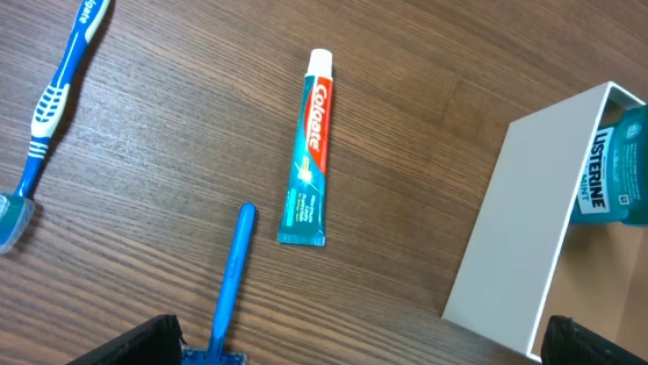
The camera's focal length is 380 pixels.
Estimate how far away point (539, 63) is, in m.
0.359
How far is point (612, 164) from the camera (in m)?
0.233
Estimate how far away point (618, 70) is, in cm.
38.8
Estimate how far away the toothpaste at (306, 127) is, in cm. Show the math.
Real span ≈ 13.4 cm
Edges: (301, 245), (309, 62)
Span in pixels = √((309 − 301)² + (245 − 62)²) = 183 px
Distance from the camera = focal length × real span / span in pixels = 380 × 13.4 / 183 = 27.8 cm
